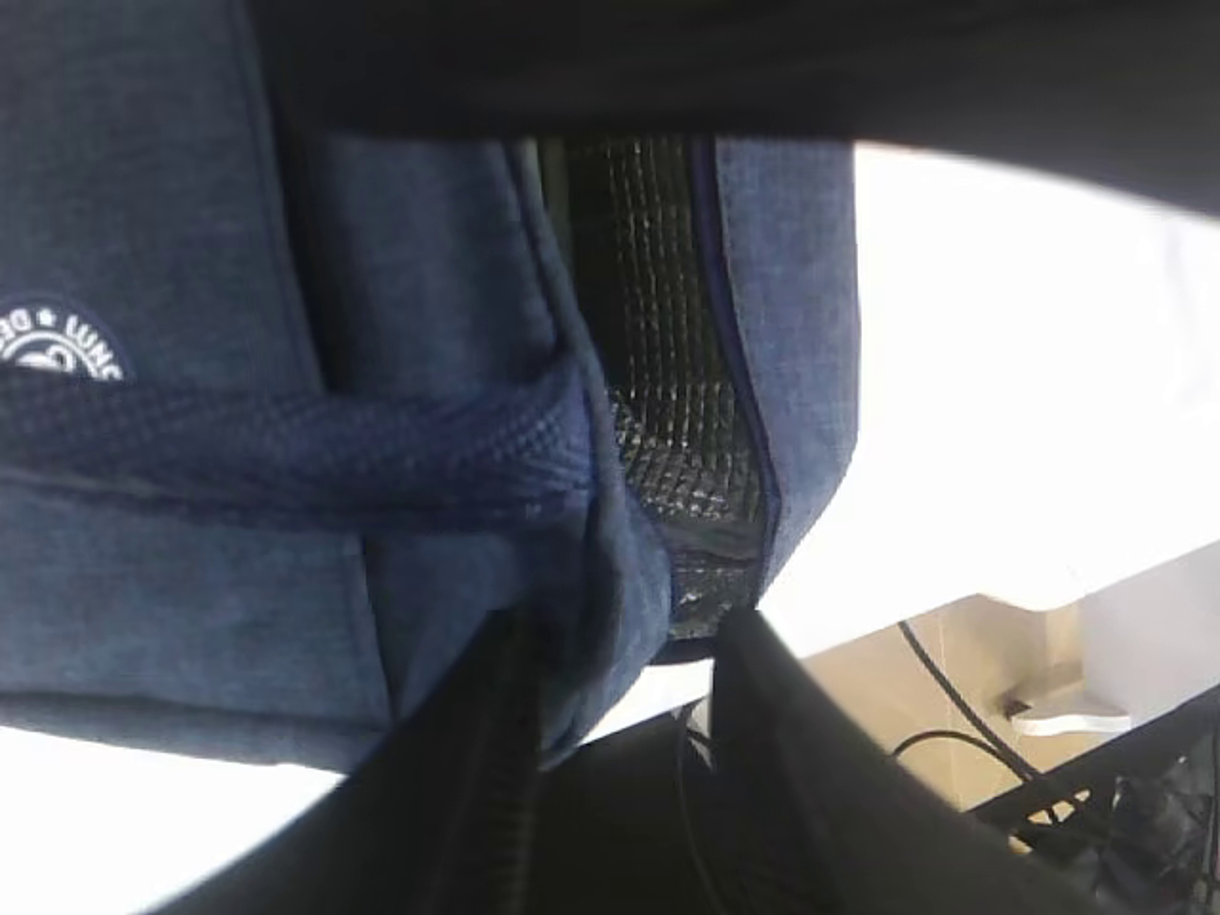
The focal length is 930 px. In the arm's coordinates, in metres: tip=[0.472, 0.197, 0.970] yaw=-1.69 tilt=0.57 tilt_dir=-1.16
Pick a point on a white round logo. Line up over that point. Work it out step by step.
White round logo: pixel (48, 334)
Going straight down, the gripper lands at: (306, 471)
Offset right in the image: about -0.064 m
Offset up in the image: about 0.042 m
Image right, in the arm's axes = (cos(yaw), sin(yaw)) = (cos(-1.69), sin(-1.69)) = (-0.119, -0.993)
Image up, in the arm's axes = (-sin(yaw), cos(yaw)) = (0.993, -0.119)
Move = offset right * image right + offset up * image up = -0.064 * (-0.119, -0.993) + 0.042 * (0.993, -0.119) = (0.049, 0.059) m
New position = tip + move = (0.472, 0.197) + (0.049, 0.059) = (0.521, 0.256) m
Length of the move = sqrt(0.049^2 + 0.059^2) = 0.077 m
Lined up before the move (within 0.02 m)? 0.077 >= 0.02, so no
